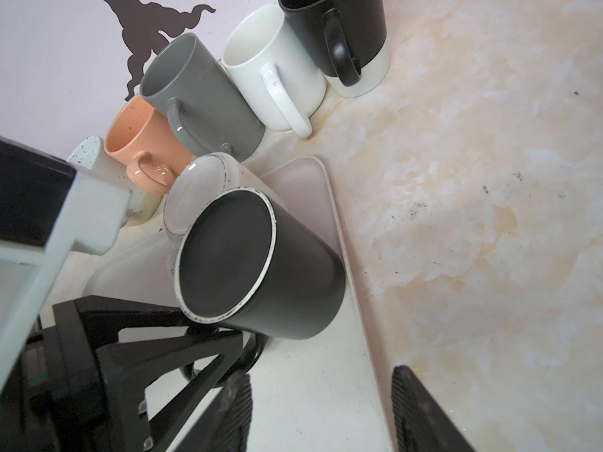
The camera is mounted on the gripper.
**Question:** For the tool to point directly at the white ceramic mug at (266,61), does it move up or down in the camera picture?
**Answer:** up

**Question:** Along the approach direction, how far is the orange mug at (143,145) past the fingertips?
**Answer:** 248 mm

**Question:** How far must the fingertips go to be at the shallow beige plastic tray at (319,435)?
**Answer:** 131 mm

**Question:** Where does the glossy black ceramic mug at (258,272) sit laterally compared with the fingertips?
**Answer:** left: 30 mm

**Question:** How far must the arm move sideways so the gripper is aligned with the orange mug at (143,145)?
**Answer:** left: 190 mm

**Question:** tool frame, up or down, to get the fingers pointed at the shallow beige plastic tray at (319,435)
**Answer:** down

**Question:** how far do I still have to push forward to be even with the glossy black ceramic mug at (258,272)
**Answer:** 57 mm

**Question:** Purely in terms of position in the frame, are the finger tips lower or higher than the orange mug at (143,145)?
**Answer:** lower

